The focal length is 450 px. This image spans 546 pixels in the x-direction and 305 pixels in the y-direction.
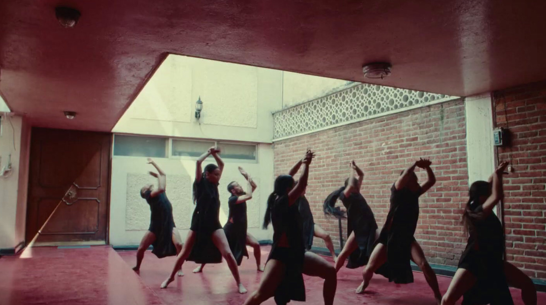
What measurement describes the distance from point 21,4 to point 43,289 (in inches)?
119

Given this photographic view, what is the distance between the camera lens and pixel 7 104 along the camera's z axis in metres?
7.08

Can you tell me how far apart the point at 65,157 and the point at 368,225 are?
6948mm

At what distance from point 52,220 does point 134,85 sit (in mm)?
5122

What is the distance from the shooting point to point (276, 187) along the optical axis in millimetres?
3845

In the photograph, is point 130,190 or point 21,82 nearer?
point 21,82

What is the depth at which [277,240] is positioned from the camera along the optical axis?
379 centimetres

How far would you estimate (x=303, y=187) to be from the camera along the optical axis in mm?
3698

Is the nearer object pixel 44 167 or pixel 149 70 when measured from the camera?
pixel 149 70

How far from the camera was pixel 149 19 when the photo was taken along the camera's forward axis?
12.3ft

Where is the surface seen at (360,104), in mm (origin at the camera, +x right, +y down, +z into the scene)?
(1630, -895, 8242)

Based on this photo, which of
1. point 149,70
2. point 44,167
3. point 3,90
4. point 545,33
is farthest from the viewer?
point 44,167

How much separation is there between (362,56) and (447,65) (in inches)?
40.7

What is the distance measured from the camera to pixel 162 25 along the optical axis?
387 cm

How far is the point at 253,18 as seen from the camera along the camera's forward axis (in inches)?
146

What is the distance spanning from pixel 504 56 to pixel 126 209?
26.3 feet

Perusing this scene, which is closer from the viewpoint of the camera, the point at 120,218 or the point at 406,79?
the point at 406,79

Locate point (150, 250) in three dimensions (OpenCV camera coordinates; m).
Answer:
(-2.61, 2.09, 9.52)

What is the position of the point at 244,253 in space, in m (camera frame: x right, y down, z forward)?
(-0.40, 1.40, 6.18)

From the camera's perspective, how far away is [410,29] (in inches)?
153

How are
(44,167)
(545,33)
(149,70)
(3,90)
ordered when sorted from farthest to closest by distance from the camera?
(44,167) → (3,90) → (149,70) → (545,33)

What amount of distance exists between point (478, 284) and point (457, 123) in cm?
330

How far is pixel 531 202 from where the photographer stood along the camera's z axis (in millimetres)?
5376
